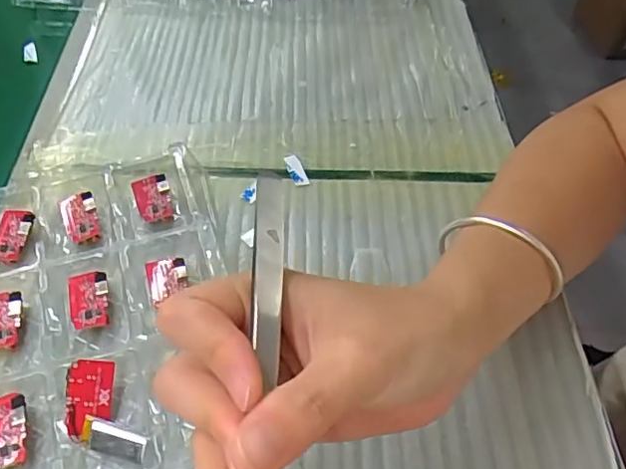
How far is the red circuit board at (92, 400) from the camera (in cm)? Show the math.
Edge pixels: (84, 359), (79, 440)
Actual size ≈ 3.9 cm
Size in the image = √((84 - 79)² + (440 - 359)²) = 81 px
Focal length ≈ 580 px
Distance = focal length · actual size / size in the image = 580 · 3.9 / 81 = 27.9 cm
